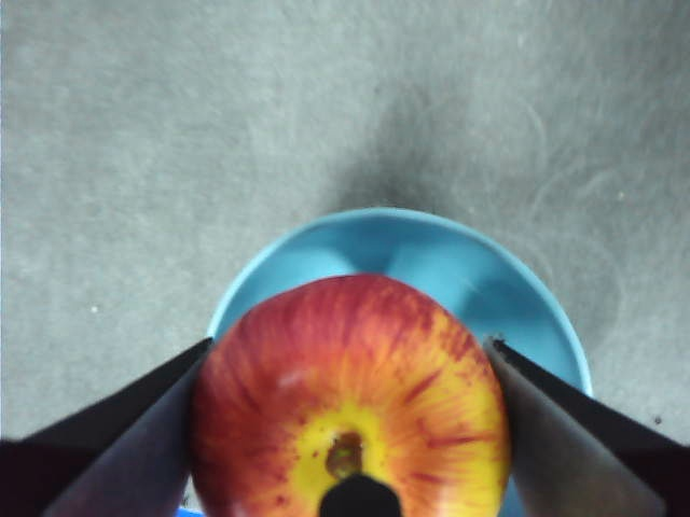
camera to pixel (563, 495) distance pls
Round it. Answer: 4 in.
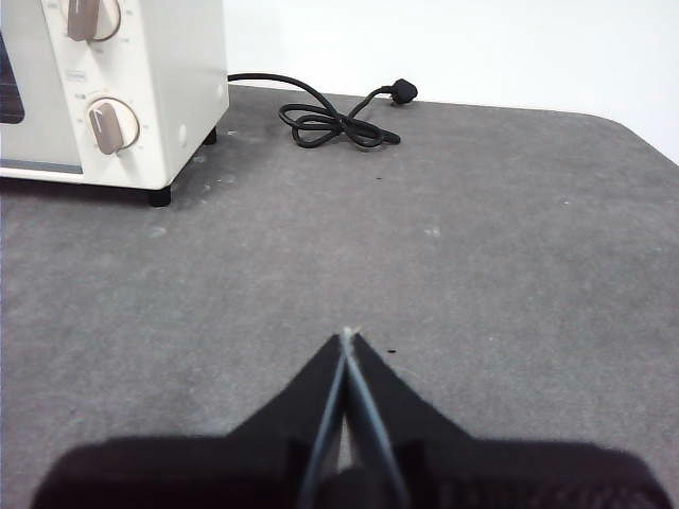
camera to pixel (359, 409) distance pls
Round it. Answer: 4 in.
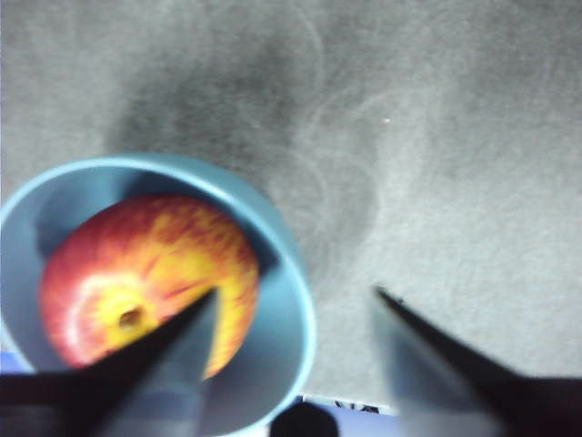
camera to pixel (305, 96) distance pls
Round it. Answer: 6 in.
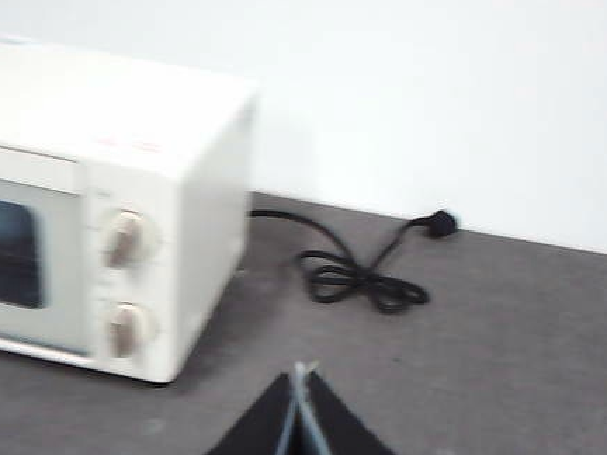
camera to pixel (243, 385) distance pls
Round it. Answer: 20 in.
